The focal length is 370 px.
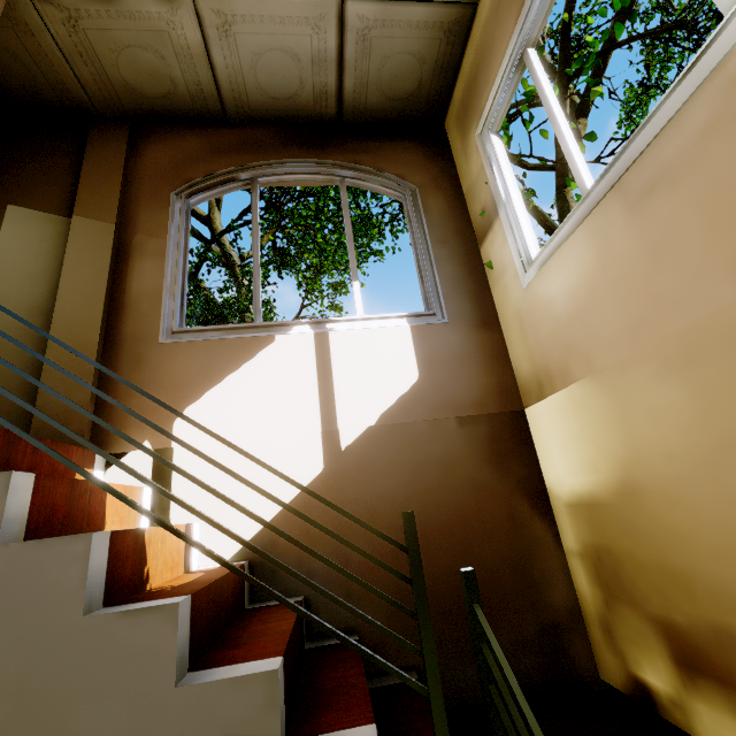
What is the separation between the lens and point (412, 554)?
49.3 inches

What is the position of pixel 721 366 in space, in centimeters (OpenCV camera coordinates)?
(121, -1, 126)

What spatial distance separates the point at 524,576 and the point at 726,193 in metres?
2.03

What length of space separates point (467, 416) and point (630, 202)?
144 cm

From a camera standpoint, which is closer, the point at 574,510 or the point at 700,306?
the point at 700,306

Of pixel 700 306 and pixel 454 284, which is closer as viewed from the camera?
pixel 700 306

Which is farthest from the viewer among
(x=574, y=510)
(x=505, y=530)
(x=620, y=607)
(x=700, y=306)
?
(x=505, y=530)

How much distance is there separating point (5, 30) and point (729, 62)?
13.3 feet

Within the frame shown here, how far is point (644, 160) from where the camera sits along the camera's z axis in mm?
1475

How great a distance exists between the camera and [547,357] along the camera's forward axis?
87.0 inches

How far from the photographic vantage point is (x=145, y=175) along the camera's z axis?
295cm

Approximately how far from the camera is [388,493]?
88.1 inches

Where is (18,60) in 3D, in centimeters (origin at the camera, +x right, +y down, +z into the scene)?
(-250, -221, 264)

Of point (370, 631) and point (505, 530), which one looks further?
point (505, 530)

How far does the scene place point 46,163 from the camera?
9.52 feet

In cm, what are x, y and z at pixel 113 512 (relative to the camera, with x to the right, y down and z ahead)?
(-120, 68, 174)

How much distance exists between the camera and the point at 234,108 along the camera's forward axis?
3.13m

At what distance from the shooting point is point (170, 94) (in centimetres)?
297

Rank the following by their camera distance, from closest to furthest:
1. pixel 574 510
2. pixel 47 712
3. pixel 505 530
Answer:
pixel 47 712, pixel 574 510, pixel 505 530

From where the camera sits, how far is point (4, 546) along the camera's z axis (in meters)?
1.13

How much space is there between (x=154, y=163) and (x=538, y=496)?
3805 millimetres

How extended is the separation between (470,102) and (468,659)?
3.79 m

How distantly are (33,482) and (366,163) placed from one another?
3.12m
